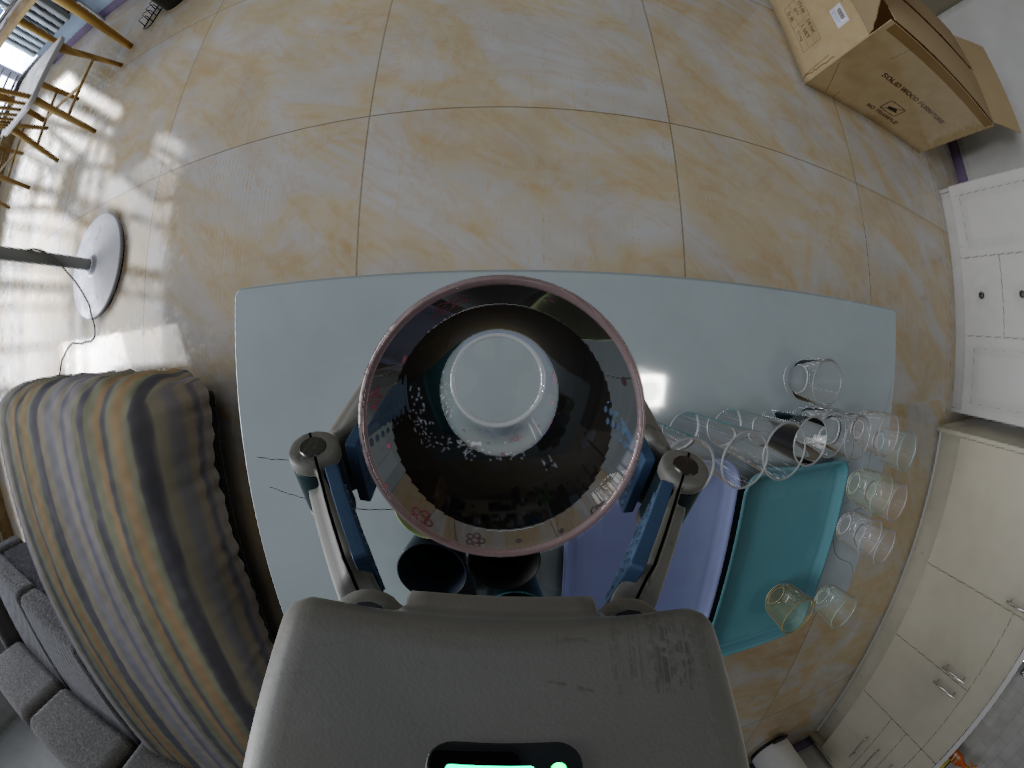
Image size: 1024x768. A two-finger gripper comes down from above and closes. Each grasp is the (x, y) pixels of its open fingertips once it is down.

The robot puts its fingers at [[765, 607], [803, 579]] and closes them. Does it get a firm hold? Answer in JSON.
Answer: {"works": false, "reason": "slips"}

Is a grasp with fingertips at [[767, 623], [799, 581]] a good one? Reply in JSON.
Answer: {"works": true}

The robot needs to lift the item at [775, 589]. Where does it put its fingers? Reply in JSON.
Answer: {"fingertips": [[766, 619], [800, 583]]}

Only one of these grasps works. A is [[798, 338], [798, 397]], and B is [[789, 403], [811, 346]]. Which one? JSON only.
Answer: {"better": "B", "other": "finger_hits_object"}

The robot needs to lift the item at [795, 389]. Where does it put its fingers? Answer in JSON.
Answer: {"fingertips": [[800, 409], [803, 351]]}

